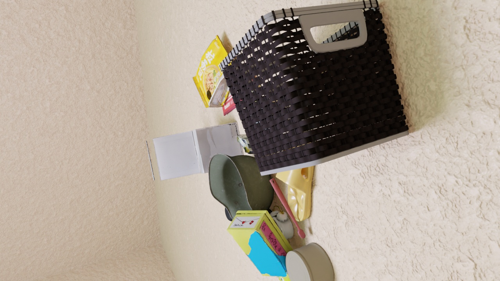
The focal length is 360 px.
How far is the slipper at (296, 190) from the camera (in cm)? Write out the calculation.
Opposite edges: (297, 169), (297, 221)
Real size across the view ≈ 14.3 cm
Apparent size = 221 − 169 = 52 px
Distance from the camera = focal length × real size ÷ apparent size = 360 × 14.3 ÷ 52 = 99.0 cm
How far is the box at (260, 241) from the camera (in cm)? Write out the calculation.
Opposite edges: (237, 211), (290, 280)
Real size across the view ≈ 26.0 cm
Apparent size = √((290 − 237)² + (280 − 211)²) = 87 px
Distance from the camera = focal length × real size ÷ apparent size = 360 × 26.0 ÷ 87 = 107.6 cm
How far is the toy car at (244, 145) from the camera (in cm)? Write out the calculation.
Opposite edges: (239, 134), (252, 154)
Real size across the view ≈ 7.9 cm
Apparent size = √((252 − 239)² + (154 − 134)²) = 24 px
Distance from the camera = focal length × real size ÷ apparent size = 360 × 7.9 ÷ 24 = 118.5 cm
